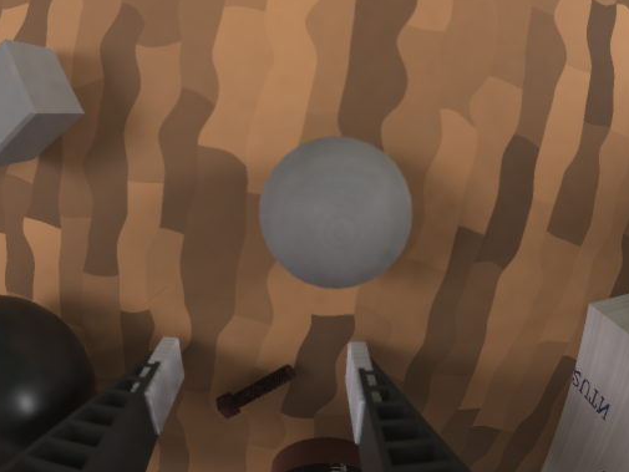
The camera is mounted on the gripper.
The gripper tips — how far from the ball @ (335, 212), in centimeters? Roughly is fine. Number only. 8
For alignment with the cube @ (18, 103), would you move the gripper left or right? left
